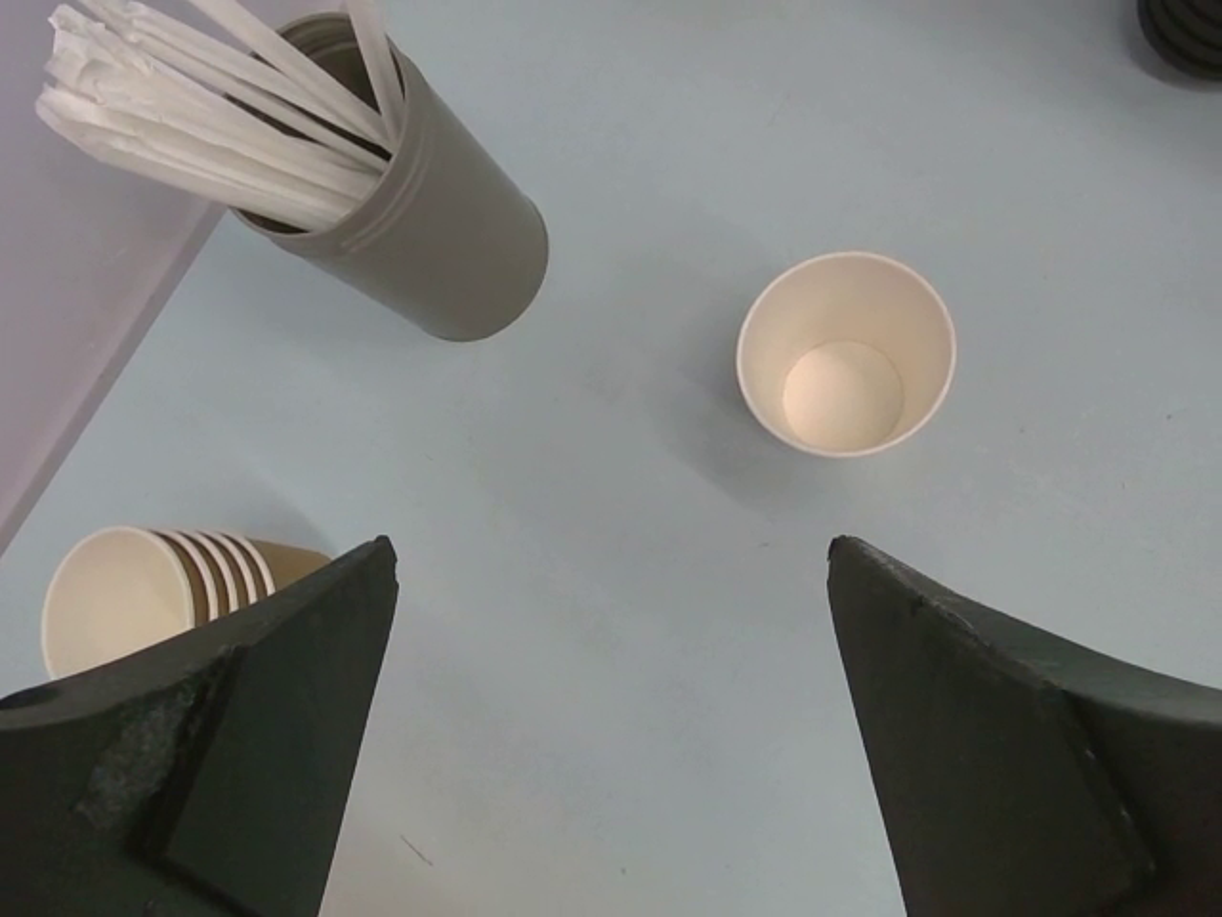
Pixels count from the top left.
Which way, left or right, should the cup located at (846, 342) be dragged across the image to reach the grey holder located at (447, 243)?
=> Left.
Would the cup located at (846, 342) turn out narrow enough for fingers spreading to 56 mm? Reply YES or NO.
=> NO.
